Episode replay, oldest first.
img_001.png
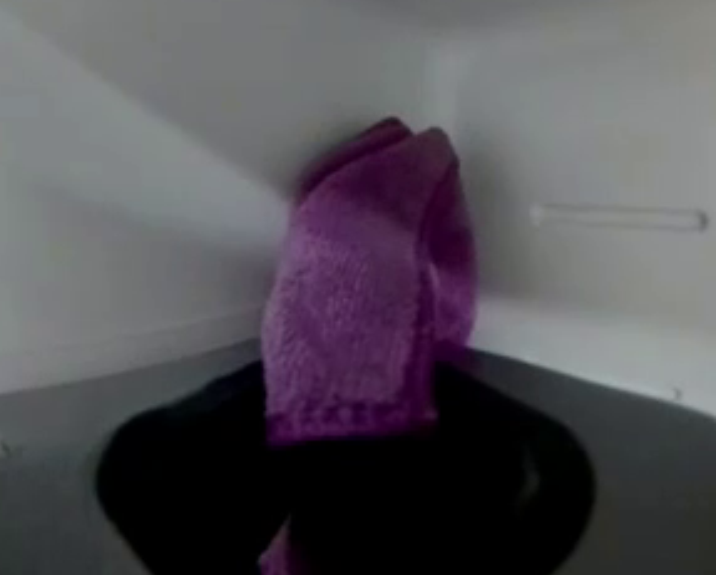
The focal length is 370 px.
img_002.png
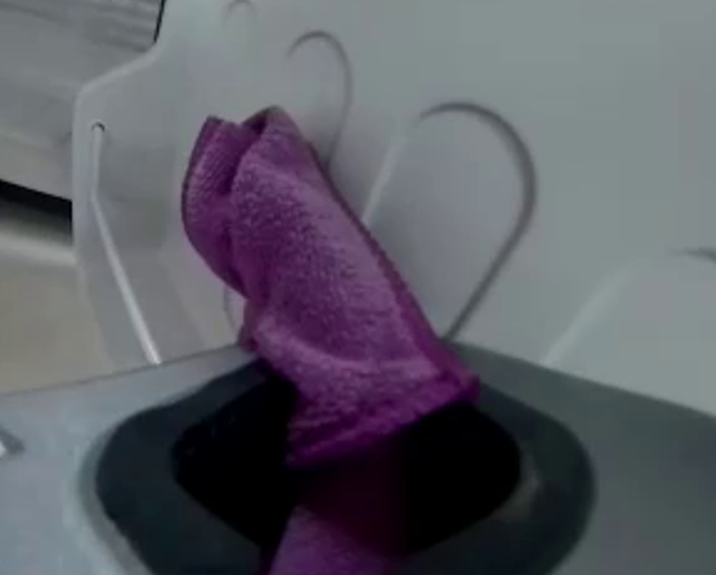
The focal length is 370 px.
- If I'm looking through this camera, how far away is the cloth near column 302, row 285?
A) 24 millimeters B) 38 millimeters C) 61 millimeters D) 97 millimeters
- D) 97 millimeters
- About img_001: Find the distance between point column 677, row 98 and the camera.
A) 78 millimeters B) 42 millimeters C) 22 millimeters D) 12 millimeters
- A) 78 millimeters
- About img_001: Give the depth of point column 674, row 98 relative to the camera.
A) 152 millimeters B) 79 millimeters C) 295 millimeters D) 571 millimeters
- B) 79 millimeters
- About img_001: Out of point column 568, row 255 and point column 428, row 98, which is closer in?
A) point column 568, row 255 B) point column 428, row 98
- A) point column 568, row 255
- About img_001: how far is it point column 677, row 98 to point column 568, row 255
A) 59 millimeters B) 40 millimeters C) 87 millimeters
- A) 59 millimeters
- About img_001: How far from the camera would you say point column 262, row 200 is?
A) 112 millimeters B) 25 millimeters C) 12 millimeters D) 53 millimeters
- A) 112 millimeters
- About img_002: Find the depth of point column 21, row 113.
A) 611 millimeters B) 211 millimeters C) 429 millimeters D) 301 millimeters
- D) 301 millimeters
